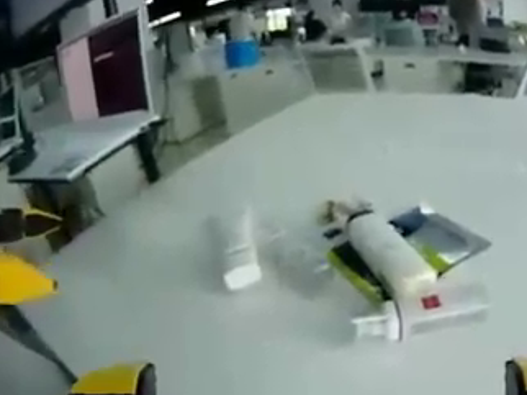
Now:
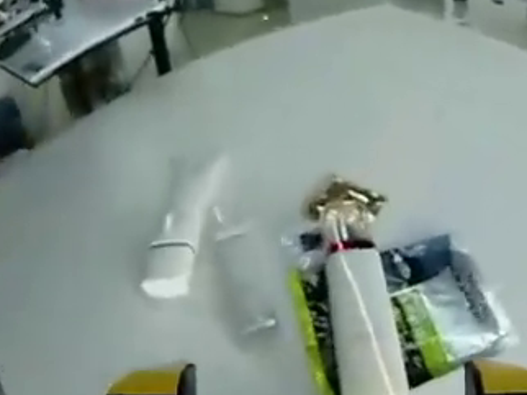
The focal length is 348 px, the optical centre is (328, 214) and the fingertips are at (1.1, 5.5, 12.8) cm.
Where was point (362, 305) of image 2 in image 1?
[380, 233]
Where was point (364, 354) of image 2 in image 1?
[393, 253]
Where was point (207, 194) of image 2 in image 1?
[247, 224]
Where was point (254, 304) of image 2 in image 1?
[311, 261]
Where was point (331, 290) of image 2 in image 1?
[355, 238]
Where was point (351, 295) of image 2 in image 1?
[369, 230]
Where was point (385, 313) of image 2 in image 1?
[398, 238]
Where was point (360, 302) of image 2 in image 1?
[378, 231]
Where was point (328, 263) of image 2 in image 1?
[348, 231]
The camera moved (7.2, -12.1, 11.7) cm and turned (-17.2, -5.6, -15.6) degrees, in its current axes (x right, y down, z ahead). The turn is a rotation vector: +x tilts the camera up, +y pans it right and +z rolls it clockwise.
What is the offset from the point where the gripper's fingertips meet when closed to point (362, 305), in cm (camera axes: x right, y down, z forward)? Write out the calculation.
In image 1: (380, 233)
Lens distortion: small
With the camera's turn undone = (380, 233) rotated by (17.2, 5.6, 15.6) degrees = (424, 146)
Parallax in y = 146 - 305 = -159 px
Pixels from centre = 146 - 214 = -68 px
Depth = (focal length * move down - pixels from centre * move ahead) / parallax = (348 * (-12.1) - (-68) * 11.7) / (-159) = (-4210.8 - (-795.6)) / (-159) = -3415.2 / (-159) = 21.5 cm
Right of the camera = (x - centre x) * depth / focal length = (362 - 328) * 21.5 / 348 = 2.1 cm
Down from the camera = (y - centre y) * depth / focal length = (305 - 214) * 21.5 / 348 = 5.6 cm
From the fingertips = (right, down, depth) - fingertips = (2.1, 5.6, 21.5) - (1.1, 5.5, 12.8) = (1.0, 0.1, 8.7) cm
Is that point where the fingertips would close? no
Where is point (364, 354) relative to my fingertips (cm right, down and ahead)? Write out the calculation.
In image 1: (393, 253)
Lens distortion: small
With the camera's turn undone = (393, 253) rotated by (17.2, 5.6, 15.6) degrees = (430, 170)
Parallax in y = 170 - 354 = -184 px
Pixels from centre = 170 - 214 = -44 px
Depth = (focal length * move down - pixels from centre * move ahead) / parallax = (348 * (-12.1) - (-44) * 11.7) / (-184) = (-4210.8 - (-514.8)) / (-184) = -3696 / (-184) = 20.1 cm
Right of the camera ~ 2.2 cm
Down from the camera ~ 8.6 cm
From the fingertips = (right, down, depth) - fingertips = (2.2, 8.6, 20.1) - (1.1, 5.5, 12.8) = (1.1, 3.1, 7.3) cm
Is that point where the fingertips would close? no
